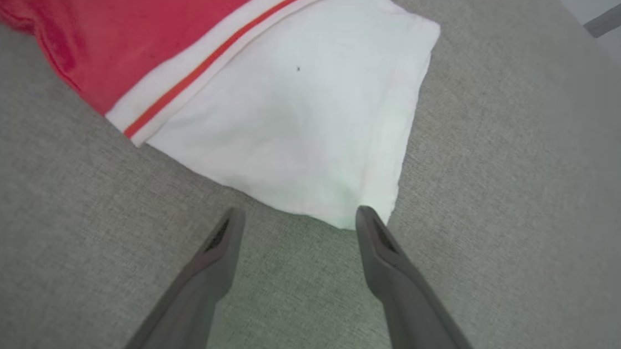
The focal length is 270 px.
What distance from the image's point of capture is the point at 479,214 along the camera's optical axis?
175mm

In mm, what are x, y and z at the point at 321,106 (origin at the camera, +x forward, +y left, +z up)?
(130, -5, 32)

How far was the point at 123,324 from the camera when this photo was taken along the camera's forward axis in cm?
12.2

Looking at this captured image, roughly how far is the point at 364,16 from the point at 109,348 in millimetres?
211

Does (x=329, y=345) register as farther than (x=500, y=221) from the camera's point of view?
No

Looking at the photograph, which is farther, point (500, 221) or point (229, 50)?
point (500, 221)

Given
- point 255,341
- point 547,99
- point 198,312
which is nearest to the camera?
point 198,312

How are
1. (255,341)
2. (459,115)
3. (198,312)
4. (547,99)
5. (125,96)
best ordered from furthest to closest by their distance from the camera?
(547,99)
(459,115)
(255,341)
(125,96)
(198,312)

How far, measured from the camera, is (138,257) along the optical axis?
0.123 m

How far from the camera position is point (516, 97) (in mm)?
200

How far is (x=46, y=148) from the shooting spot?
11.2 cm

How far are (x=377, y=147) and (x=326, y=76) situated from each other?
0.145 ft

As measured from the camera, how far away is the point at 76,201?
0.115 metres

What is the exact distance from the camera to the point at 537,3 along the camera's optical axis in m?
0.235

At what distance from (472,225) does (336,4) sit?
15.1 cm

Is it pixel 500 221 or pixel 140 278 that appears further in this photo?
pixel 500 221

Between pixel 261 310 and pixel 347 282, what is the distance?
0.047m

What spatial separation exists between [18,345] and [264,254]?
0.120 meters

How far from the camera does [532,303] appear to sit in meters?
0.185

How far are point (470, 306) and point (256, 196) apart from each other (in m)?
0.142

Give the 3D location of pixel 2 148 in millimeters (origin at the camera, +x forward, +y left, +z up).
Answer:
(107, 137, 11)

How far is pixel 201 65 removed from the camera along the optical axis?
0.119 meters

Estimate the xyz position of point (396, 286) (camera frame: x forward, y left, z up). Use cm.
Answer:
(7.5, -2.3, -3.0)
